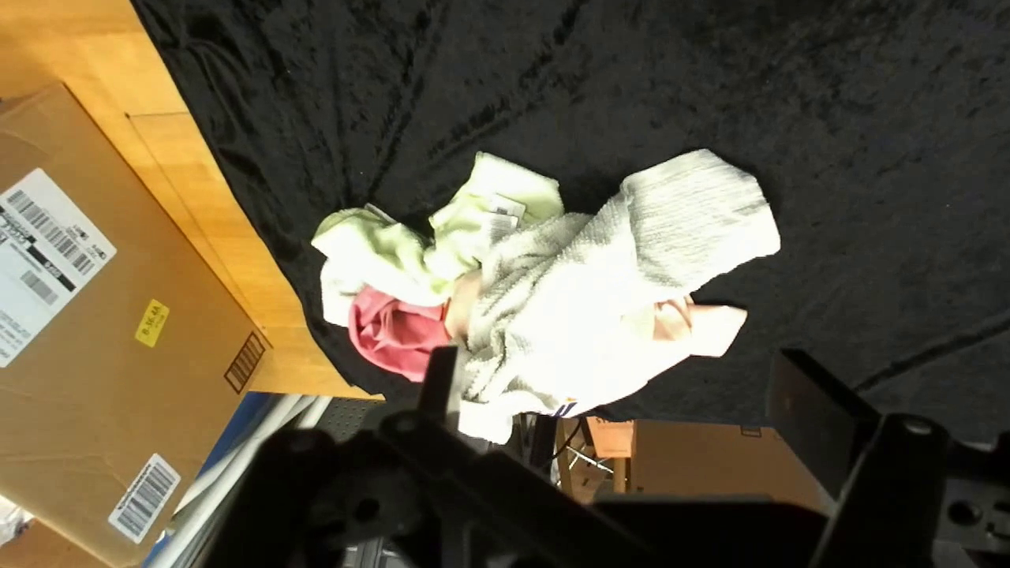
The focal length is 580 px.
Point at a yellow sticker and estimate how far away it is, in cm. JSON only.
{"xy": [153, 323], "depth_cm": 61.5}
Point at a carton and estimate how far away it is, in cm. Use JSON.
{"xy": [118, 316], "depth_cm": 57.8}
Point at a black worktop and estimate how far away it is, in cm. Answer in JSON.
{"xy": [868, 196], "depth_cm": 49.7}
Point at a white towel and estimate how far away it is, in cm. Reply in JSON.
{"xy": [568, 284], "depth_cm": 46.0}
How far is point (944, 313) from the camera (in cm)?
57.0
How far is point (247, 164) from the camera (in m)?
0.579
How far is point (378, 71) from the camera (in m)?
0.494
